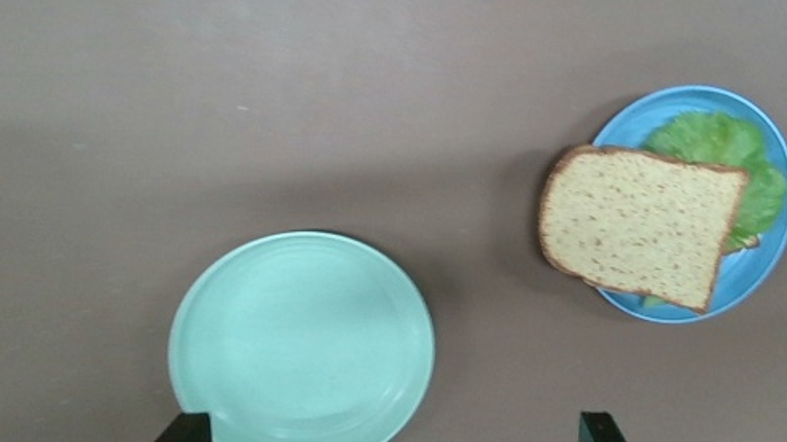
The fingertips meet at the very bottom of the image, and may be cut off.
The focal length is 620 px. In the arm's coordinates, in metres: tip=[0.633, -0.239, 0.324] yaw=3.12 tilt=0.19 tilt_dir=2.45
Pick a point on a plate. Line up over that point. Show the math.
Plate: pixel (301, 343)
Where the gripper would land: (360, 184)
Offset right in the image ≈ -0.054 m
Offset up in the image ≈ -0.124 m
Image right, in the arm's axes = (cos(yaw), sin(yaw)) = (cos(3.12), sin(3.12)) = (-1.000, 0.022)
Image up, in the arm's axes = (-sin(yaw), cos(yaw)) = (-0.022, -1.000)
Move = offset right × image right + offset up × image up = -0.054 × (-1.000, 0.022) + (-0.124) × (-0.022, -1.000) = (0.057, 0.123) m
New position = tip + move = (0.633, -0.239) + (0.057, 0.123) = (0.690, -0.116) m
Length of the move = √(0.057² + 0.123²) = 0.136 m
Lined up already (within 0.02 m)? 0.136 ≥ 0.02, so no
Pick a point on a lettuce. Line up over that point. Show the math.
Lettuce: pixel (718, 139)
Where the gripper would land: (360, 184)
Offset right in the image ≈ 0.289 m
Offset up in the image ≈ 0.027 m
Image right, in the arm's axes = (cos(yaw), sin(yaw)) = (cos(3.12), sin(3.12)) = (-1.000, 0.022)
Image up, in the arm's axes = (-sin(yaw), cos(yaw)) = (-0.022, -1.000)
Move = offset right × image right + offset up × image up = 0.289 × (-1.000, 0.022) + 0.027 × (-0.022, -1.000) = (-0.290, -0.021) m
New position = tip + move = (0.633, -0.239) + (-0.290, -0.021) = (0.343, -0.260) m
Length of the move = √((-0.290)² + (-0.021)²) = 0.291 m
Lined up already (within 0.02 m)? 0.291 ≥ 0.02, so no
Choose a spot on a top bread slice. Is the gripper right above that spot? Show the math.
Top bread slice: pixel (633, 222)
Where the gripper would land: (360, 184)
Offset right in the image ≈ 0.205 m
Offset up in the image ≈ -0.031 m
Image right, in the arm's axes = (cos(yaw), sin(yaw)) = (cos(3.12), sin(3.12)) = (-1.000, 0.022)
Image up, in the arm's axes = (-sin(yaw), cos(yaw)) = (-0.022, -1.000)
Move = offset right × image right + offset up × image up = 0.205 × (-1.000, 0.022) + (-0.031) × (-0.022, -1.000) = (-0.204, 0.036) m
New position = tip + move = (0.633, -0.239) + (-0.204, 0.036) = (0.429, -0.203) m
Length of the move = √((-0.204)² + 0.036²) = 0.207 m
Lined up (within 0.02 m)? 0.207 ≥ 0.02, so no
